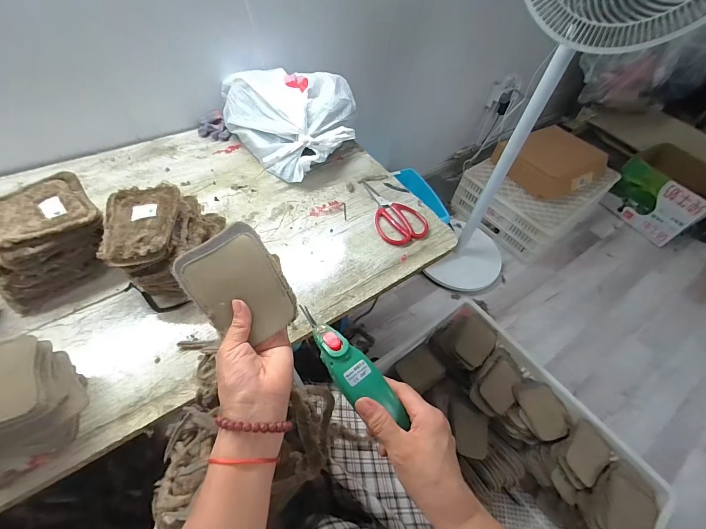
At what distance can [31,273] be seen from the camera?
1.496 ft

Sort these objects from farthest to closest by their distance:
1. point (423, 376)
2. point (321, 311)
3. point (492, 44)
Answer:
1. point (492, 44)
2. point (423, 376)
3. point (321, 311)

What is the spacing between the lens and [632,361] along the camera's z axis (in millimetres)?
1113

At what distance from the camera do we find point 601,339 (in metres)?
1.180

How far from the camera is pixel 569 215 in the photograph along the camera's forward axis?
1311 mm

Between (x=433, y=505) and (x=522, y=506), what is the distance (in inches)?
31.07

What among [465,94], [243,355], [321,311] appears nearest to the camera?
[243,355]

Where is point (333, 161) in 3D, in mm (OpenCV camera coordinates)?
(-47, -240, 771)

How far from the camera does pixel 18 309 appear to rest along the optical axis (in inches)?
18.74

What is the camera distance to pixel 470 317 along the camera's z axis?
3.092ft

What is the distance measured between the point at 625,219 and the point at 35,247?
2110 mm

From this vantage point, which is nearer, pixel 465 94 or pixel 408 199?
pixel 408 199

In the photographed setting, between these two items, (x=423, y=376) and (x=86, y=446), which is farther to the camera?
(x=423, y=376)

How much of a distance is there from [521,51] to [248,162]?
1256mm

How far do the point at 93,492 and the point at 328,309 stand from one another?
0.643 meters

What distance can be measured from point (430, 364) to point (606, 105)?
5.609 ft

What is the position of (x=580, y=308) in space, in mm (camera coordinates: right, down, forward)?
(867, 167, 1256)

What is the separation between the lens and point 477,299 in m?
1.262

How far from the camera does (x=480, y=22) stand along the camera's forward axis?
1338 millimetres

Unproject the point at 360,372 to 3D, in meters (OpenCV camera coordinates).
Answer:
(0.007, 0.107, 0.325)

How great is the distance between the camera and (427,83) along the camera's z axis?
1536 mm

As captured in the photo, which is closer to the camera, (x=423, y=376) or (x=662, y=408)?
(x=423, y=376)

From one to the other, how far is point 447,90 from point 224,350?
1.615m
